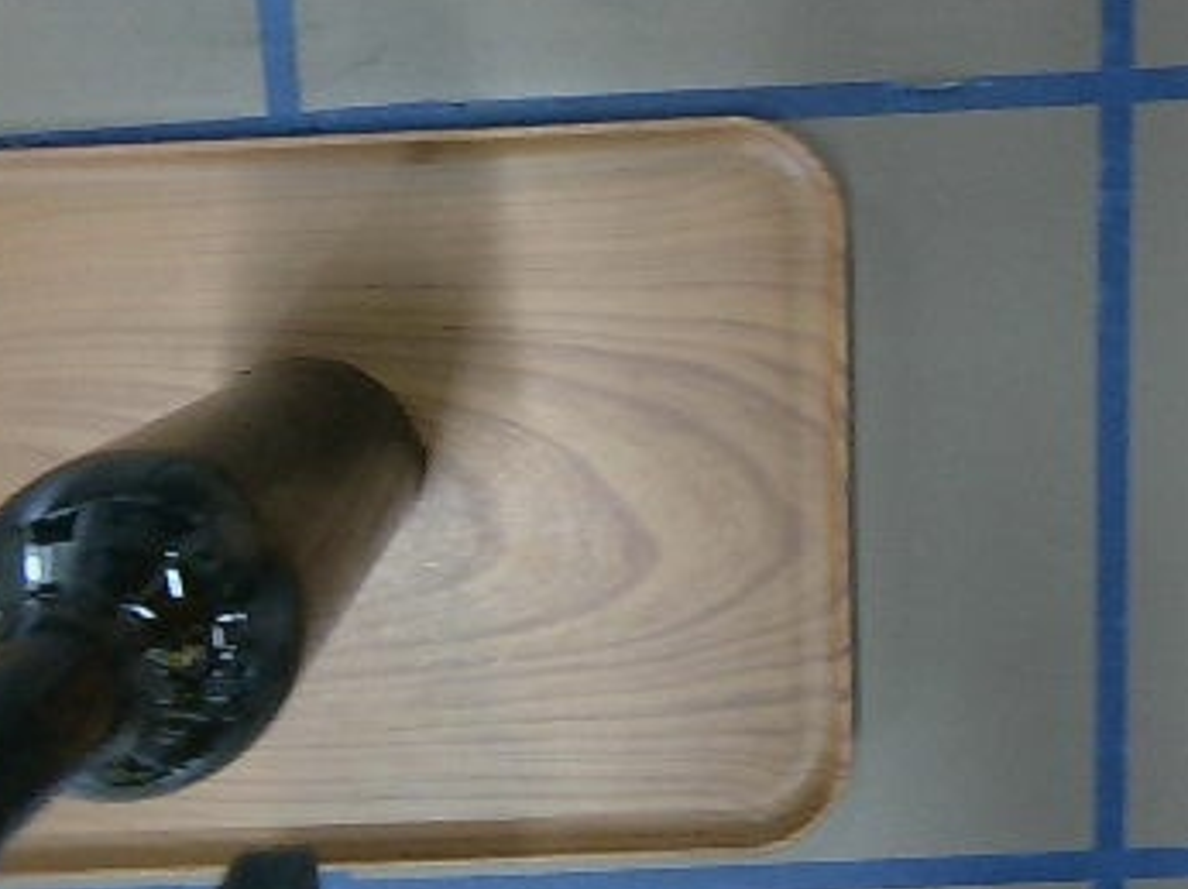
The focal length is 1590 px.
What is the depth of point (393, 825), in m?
0.500
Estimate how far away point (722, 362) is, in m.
0.480
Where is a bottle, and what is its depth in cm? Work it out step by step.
Location: (139, 598)
Edges: (17, 496), (169, 792)
Size in pixels = √((169 − 17)² + (792 − 496)²) = 333 px
Physical size ≈ 6.8 cm
Distance = focal length × physical size ÷ size in pixels = 1590 × 6.8 ÷ 333 = 32.5 cm
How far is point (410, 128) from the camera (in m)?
0.473
